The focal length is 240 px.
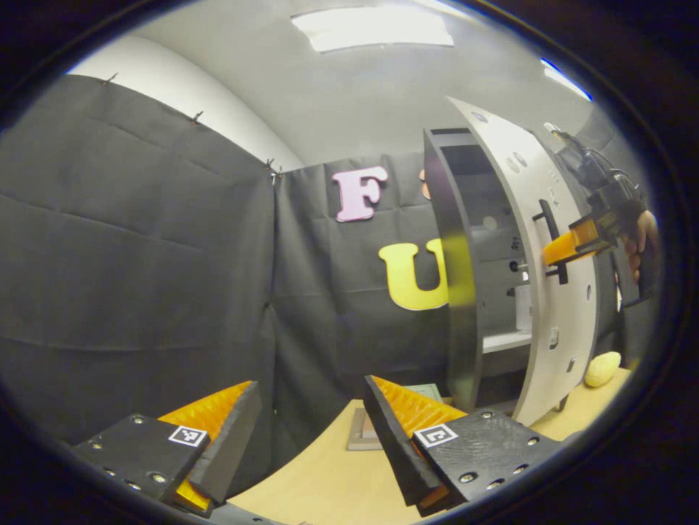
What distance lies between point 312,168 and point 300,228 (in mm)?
465

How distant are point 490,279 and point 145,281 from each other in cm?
107.0

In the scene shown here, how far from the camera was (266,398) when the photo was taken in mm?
770

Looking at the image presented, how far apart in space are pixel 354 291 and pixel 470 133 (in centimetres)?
81.0

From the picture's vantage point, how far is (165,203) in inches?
22.25

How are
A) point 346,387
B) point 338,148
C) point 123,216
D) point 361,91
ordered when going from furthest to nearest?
point 338,148 > point 361,91 > point 346,387 > point 123,216

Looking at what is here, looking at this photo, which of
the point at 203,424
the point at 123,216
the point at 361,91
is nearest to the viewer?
the point at 203,424

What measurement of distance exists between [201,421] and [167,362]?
2.059 feet

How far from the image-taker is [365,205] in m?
1.102

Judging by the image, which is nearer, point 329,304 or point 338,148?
point 329,304

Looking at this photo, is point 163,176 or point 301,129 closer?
point 163,176

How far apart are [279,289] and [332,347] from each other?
379 mm

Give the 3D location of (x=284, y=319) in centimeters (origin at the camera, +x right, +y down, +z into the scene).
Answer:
(-28.9, 29.2, 99.3)

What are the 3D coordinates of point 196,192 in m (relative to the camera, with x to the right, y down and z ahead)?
(-0.569, -0.313, 0.710)

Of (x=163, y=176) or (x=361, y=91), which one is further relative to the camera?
(x=361, y=91)

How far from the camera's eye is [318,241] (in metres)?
1.081

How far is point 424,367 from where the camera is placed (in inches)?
31.93

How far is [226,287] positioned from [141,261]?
0.356 meters

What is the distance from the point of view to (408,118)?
2002 mm

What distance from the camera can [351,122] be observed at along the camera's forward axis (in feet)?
6.856

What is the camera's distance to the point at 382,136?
2.324m

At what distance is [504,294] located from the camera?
2.170 ft

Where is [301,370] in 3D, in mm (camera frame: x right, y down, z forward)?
(-193, 528, 890)
